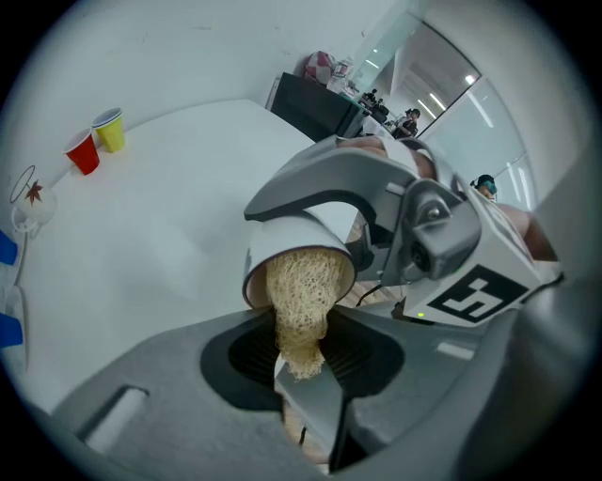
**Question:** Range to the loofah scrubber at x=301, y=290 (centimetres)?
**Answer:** 6.4 cm.

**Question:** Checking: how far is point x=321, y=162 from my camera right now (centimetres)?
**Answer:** 8.4 cm.

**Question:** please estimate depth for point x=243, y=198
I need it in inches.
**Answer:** 9.8 in.

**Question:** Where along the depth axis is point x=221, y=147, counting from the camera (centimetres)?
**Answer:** 27.3 cm.

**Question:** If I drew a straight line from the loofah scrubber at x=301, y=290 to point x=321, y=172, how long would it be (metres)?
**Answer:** 0.073 m.

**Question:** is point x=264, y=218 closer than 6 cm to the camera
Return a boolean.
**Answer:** False

